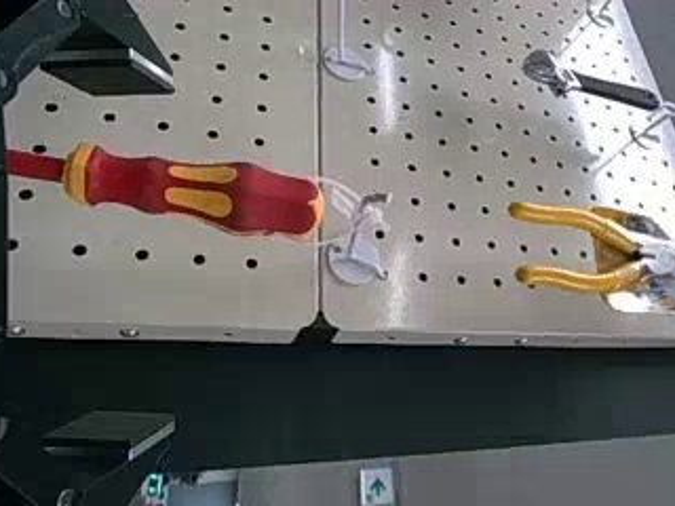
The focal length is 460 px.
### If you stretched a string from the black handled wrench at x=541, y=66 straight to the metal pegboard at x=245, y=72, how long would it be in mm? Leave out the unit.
232

